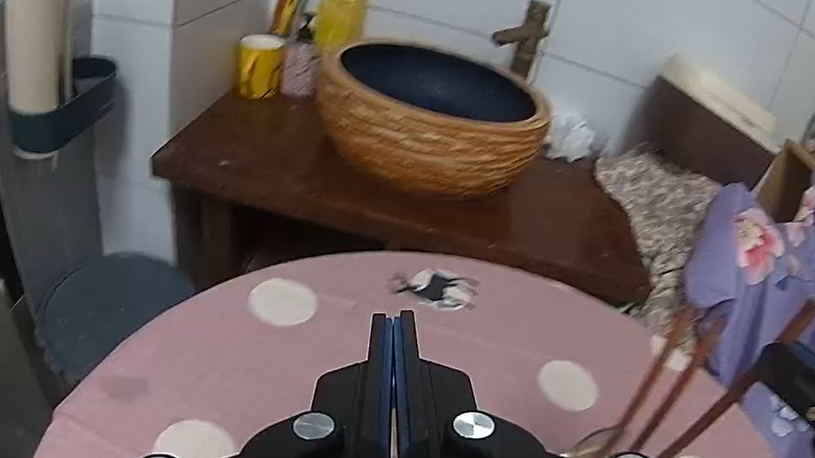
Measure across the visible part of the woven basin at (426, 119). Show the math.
Real size ≈ 34.2 cm
Edge pixels: (318, 93), (539, 148)
Size in the image = √((539 - 318)² + (148 - 93)²) = 228 px
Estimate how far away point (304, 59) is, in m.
0.932
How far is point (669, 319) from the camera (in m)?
0.715
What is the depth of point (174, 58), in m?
0.700
